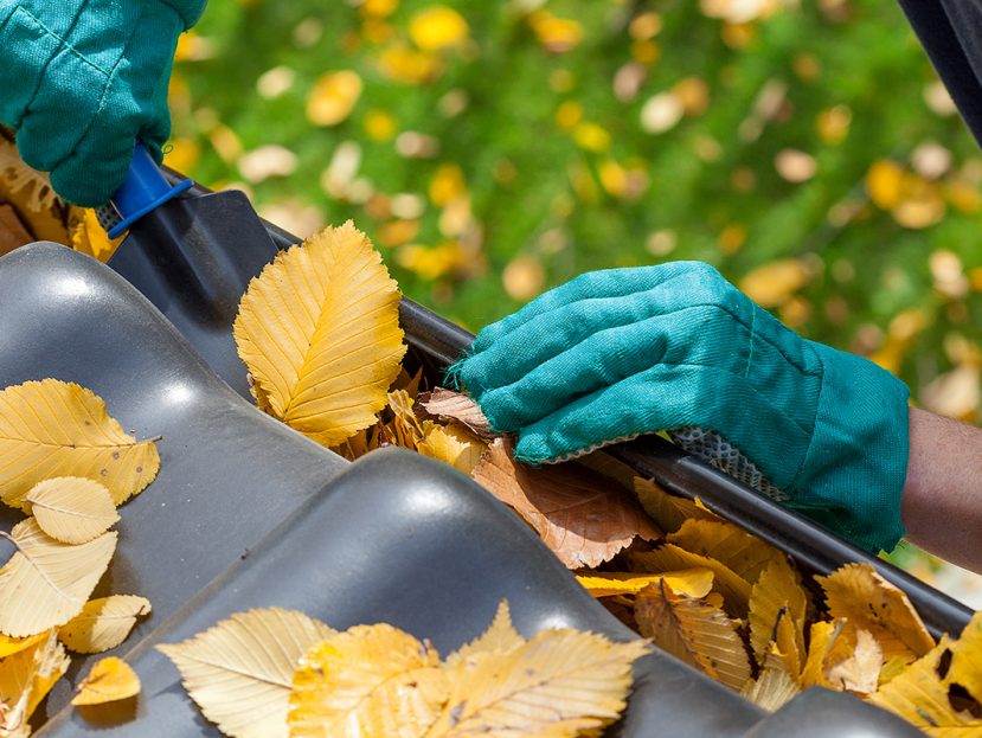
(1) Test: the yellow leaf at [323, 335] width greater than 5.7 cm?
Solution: yes
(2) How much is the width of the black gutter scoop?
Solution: 7.4 cm
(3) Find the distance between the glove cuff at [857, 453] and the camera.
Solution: 75.3 cm
